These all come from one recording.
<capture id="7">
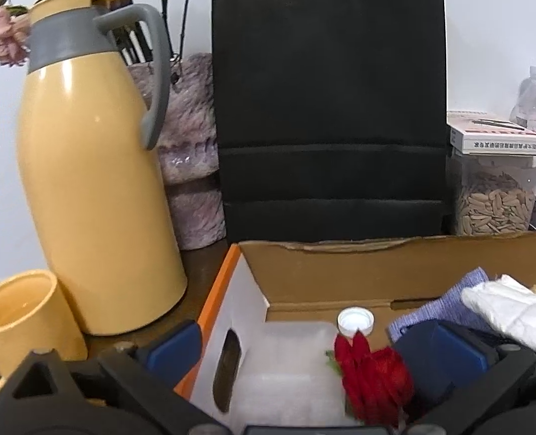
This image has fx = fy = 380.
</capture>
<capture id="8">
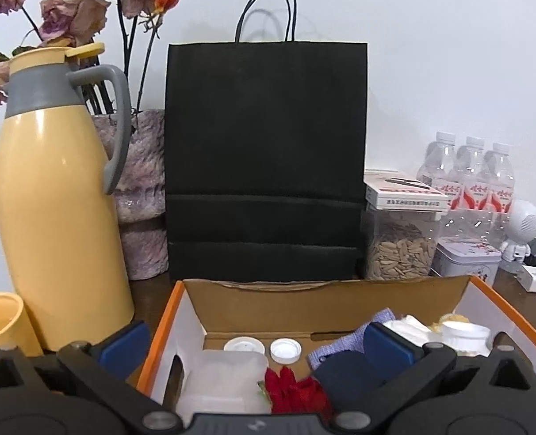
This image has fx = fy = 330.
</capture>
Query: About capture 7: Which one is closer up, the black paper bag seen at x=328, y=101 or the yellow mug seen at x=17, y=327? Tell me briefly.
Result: The yellow mug is in front.
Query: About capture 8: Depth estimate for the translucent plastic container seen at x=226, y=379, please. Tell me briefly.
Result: I'd estimate 21.5 centimetres.
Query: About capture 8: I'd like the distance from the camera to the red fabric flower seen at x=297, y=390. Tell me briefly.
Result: Estimated at 19.3 centimetres.
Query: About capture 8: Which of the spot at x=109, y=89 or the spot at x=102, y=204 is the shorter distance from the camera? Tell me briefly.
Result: Going with the spot at x=102, y=204.
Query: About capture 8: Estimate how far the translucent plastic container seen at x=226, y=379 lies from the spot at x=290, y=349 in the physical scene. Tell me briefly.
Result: About 10.7 centimetres.
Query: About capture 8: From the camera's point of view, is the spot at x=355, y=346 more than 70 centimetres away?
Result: No
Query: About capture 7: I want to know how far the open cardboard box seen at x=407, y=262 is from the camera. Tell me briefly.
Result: Roughly 30.5 centimetres from the viewpoint.
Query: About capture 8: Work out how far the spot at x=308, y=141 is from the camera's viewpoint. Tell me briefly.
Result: It's 39.4 centimetres away.
